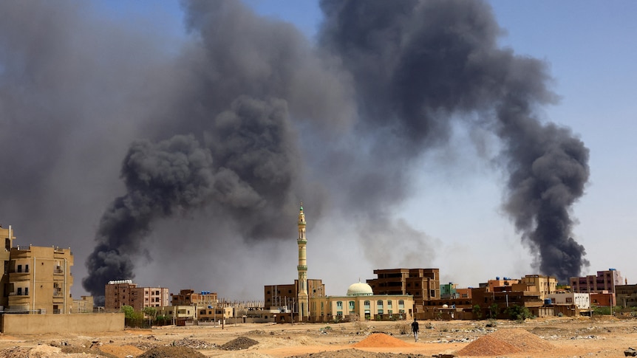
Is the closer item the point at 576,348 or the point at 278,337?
the point at 576,348

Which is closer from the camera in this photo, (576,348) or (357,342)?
(576,348)

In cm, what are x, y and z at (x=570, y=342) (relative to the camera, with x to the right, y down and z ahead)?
(1948, 1261, 5794)

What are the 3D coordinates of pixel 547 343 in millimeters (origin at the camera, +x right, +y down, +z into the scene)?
(15104, 10848, 49406)

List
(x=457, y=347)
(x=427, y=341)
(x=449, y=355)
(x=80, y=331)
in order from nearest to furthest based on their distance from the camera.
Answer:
(x=449, y=355) → (x=457, y=347) → (x=427, y=341) → (x=80, y=331)

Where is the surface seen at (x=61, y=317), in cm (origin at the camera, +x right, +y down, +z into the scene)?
(-2658, 1438, 7769)

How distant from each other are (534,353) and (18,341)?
44.7 meters

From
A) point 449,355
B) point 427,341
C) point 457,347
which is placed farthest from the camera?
point 427,341

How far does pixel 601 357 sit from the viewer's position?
41.6 meters

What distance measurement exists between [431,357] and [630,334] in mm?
32643

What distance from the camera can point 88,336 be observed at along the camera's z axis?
76688 millimetres

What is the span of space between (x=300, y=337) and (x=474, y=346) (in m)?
25.1

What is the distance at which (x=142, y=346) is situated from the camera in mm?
58656

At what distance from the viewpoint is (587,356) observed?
1668 inches

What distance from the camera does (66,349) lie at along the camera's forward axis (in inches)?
1859

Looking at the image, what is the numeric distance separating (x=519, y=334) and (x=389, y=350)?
29.6 feet

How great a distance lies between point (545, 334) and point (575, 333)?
9.17 feet

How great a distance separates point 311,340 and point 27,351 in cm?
3089

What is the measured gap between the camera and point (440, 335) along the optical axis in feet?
249

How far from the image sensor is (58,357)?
4216 cm

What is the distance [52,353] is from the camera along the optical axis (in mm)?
43344

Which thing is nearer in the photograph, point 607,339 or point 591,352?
point 591,352

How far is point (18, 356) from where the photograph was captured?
42125mm
